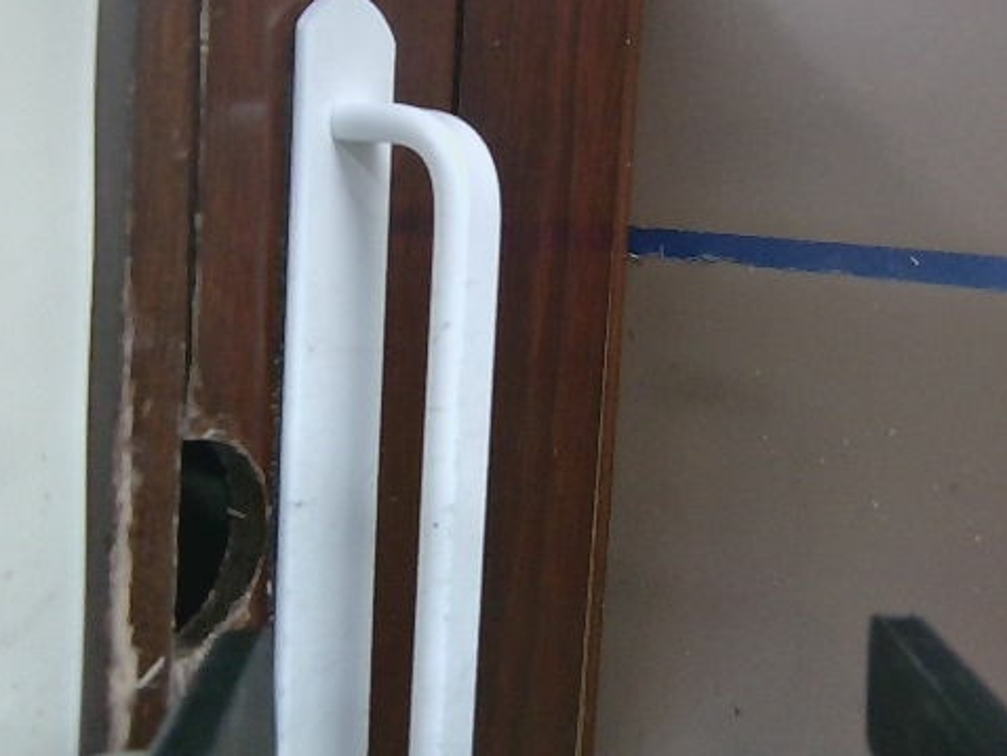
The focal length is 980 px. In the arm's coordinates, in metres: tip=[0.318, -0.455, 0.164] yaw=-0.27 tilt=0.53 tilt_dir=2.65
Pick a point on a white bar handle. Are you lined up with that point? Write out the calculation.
White bar handle: at (445, 472)
Going straight down, the gripper lands at: (804, 468)
Gap right in the image ≈ -0.027 m
Gap up in the image ≈ 0.025 m
Image right, in the arm's axes = (cos(yaw), sin(yaw)) = (cos(-0.27), sin(-0.27)) = (0.964, -0.267)
Image up, in the arm's axes = (-sin(yaw), cos(yaw)) = (0.267, 0.964)
Move = gap right × image right + gap up × image up = -0.027 × (0.964, -0.267) + 0.025 × (0.267, 0.964) = (-0.019, 0.031) m
Target = tip + move = (0.318, -0.455) + (-0.019, 0.031) = (0.299, -0.424) m
Length of the move = √((-0.019)² + 0.031²) = 0.036 m
Lined up (within 0.02 m)? 0.036 ≥ 0.02, so no
